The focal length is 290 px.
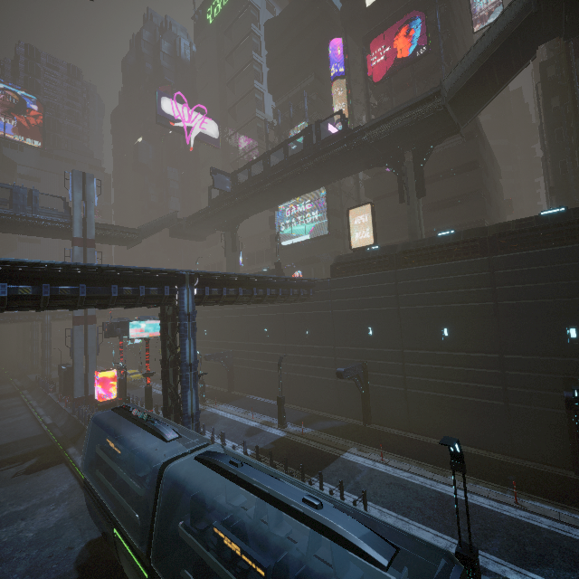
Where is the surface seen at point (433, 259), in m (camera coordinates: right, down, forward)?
(10.26, -2.16, 20.59)

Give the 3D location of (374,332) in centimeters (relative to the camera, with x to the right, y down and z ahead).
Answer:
(676, 343, 2314)

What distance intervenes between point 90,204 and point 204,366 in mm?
24649

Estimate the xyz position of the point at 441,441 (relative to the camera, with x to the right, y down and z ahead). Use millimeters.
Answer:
(4093, 4069, 7773)

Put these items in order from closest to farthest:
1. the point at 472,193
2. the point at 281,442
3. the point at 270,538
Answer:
1. the point at 270,538
2. the point at 281,442
3. the point at 472,193

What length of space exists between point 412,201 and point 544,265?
10.6 m

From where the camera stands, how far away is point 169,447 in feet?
39.8

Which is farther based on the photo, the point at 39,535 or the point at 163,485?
the point at 39,535

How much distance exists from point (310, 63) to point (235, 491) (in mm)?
51925

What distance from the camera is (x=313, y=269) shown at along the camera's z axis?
1598 inches

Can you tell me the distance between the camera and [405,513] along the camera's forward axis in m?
13.0

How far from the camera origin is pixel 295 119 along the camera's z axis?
146 ft

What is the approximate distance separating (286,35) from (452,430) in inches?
2206

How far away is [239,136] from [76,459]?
59.9m

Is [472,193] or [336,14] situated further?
[336,14]

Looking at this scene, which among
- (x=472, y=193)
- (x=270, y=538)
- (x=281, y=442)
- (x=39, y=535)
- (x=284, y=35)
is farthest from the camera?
(x=284, y=35)

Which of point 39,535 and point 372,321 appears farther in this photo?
point 372,321

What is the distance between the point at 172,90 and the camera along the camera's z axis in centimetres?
7762

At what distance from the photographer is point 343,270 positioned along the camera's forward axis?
25406 millimetres

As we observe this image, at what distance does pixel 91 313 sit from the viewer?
110 ft

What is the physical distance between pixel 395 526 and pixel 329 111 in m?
48.8

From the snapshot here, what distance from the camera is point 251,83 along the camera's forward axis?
2263 inches

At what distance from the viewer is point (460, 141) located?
97.4 ft
